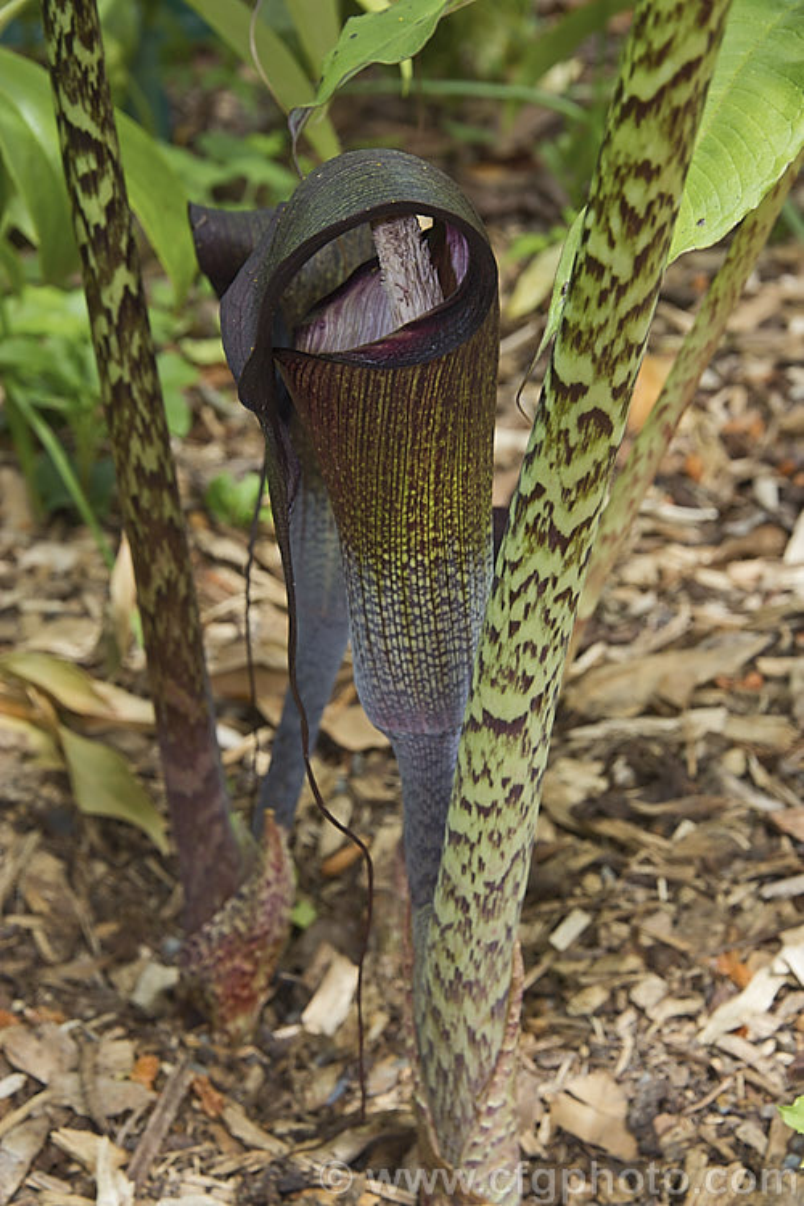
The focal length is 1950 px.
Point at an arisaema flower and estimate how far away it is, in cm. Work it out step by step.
Pixel: (373, 447)
Edge pixels: (348, 158), (418, 910)
Span in pixels = √((418 − 348)² + (910 − 158)²) = 755 px
Actual span ≈ 17.0 cm
Distance from the camera = focal length × actual span ÷ span in pixels = 1950 × 17.0 ÷ 755 = 43.9 cm
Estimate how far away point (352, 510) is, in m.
0.44
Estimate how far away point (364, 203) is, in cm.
40.0
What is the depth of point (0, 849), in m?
0.64
